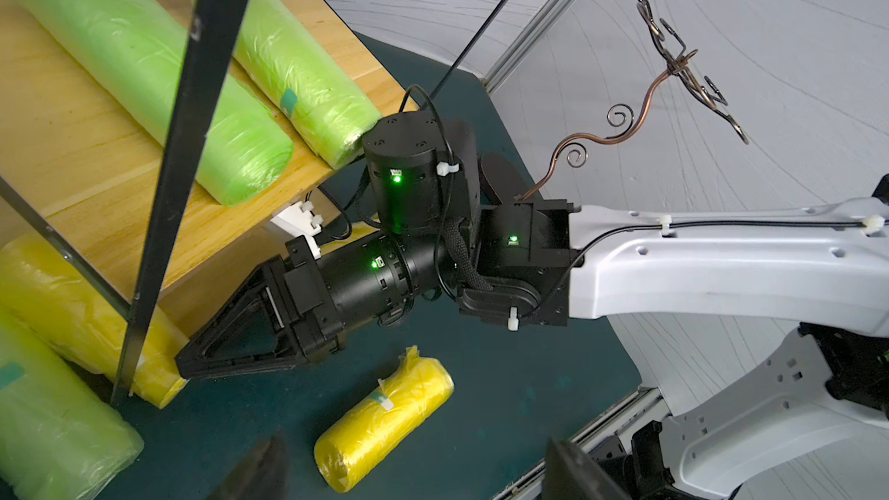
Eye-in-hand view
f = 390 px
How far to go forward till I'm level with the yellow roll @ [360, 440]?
156 millimetres.

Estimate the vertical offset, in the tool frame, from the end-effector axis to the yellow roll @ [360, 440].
195 millimetres down.

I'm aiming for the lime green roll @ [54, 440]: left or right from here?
Left.

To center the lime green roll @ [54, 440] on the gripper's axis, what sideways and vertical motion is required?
206 millimetres to the left, 106 millimetres down.

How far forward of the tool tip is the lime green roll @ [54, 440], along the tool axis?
87 millimetres.

